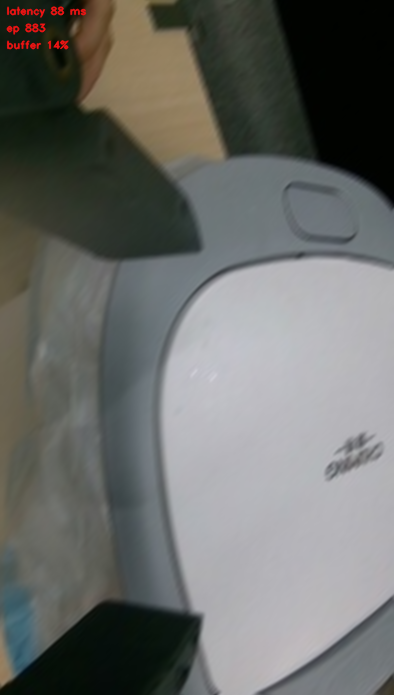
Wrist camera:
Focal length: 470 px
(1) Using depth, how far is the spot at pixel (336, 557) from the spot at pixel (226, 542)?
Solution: 5.7 centimeters
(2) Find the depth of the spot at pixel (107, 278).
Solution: 13.9 centimeters
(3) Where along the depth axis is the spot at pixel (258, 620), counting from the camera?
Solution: 15.0 centimeters
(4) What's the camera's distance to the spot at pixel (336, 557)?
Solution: 17.1 centimeters
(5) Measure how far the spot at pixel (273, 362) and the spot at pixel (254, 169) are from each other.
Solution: 6.6 centimeters
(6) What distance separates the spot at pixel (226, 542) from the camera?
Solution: 14.0 centimeters
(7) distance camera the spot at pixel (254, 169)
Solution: 16.5 centimeters
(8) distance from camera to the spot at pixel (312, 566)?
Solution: 16.3 centimeters
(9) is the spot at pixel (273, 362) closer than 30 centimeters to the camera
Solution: yes
